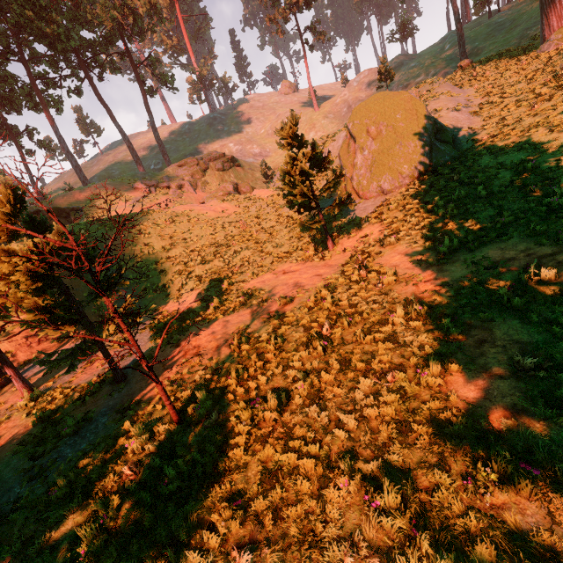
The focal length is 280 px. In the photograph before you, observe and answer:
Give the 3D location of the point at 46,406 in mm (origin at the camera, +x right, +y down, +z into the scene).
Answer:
(-7569, 4032, 9055)

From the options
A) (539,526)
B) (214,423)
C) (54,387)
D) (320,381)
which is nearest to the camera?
(539,526)

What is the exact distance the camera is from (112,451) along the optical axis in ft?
19.3

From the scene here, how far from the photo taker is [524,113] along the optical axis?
1316cm

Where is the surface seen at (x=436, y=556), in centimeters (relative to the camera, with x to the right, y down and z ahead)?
(176, 312, 320)

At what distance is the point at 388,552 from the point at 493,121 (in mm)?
18731

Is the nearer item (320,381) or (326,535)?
(326,535)

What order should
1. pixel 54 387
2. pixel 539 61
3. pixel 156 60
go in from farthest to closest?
pixel 156 60, pixel 539 61, pixel 54 387

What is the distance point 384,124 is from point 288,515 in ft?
55.6

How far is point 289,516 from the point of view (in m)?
3.99

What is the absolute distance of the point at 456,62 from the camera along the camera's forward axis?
32.0 m

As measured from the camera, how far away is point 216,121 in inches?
2324

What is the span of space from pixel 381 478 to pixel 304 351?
335 cm

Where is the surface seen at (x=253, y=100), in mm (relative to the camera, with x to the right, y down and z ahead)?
(-6466, -42184, 65688)

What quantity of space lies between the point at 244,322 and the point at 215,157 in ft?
112

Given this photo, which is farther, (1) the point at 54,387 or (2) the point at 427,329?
(1) the point at 54,387

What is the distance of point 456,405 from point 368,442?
1.60 meters

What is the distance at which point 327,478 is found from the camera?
4223mm

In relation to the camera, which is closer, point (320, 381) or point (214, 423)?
point (214, 423)

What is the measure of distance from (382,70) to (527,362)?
104 feet

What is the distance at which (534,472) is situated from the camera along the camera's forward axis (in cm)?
341

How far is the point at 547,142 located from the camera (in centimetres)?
1072

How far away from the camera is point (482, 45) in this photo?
31.2 m
